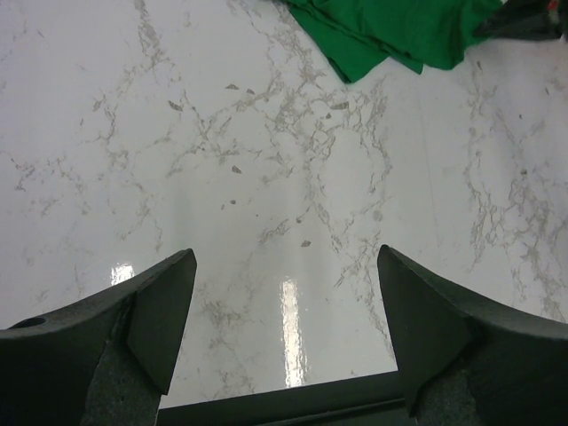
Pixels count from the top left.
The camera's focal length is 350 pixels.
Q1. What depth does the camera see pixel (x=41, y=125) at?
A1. roughly 309 mm

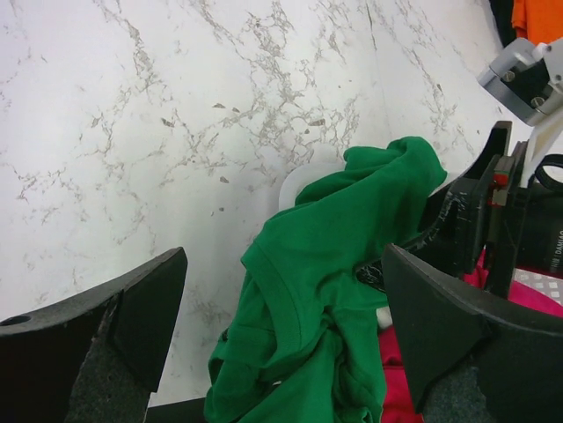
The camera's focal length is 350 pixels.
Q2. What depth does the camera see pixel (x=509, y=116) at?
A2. roughly 586 mm

